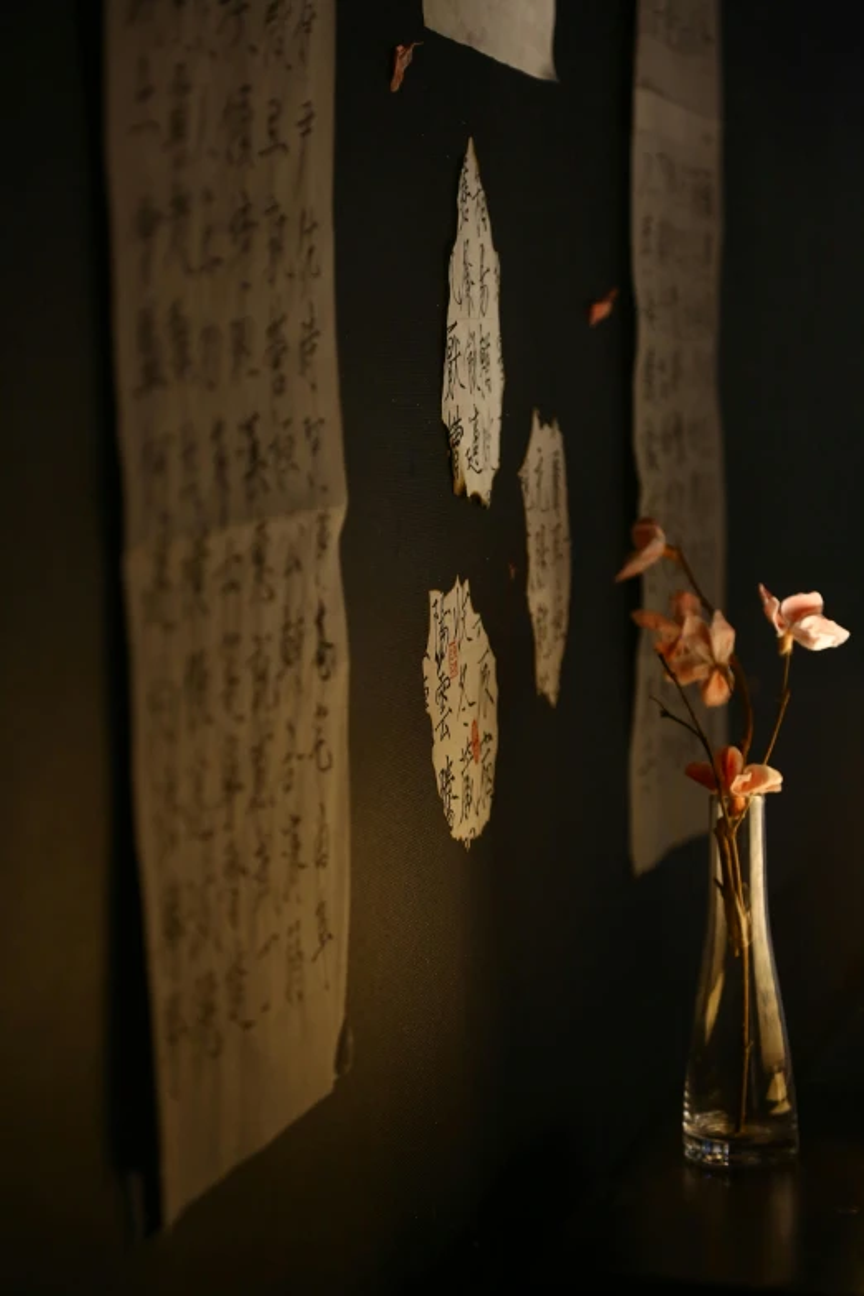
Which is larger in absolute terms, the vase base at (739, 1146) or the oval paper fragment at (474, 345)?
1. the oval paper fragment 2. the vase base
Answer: 1
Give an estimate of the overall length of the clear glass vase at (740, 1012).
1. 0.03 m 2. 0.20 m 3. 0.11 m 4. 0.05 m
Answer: 2
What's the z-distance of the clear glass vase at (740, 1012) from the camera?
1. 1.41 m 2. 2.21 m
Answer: 1
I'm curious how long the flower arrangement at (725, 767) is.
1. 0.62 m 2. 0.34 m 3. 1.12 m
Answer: 2
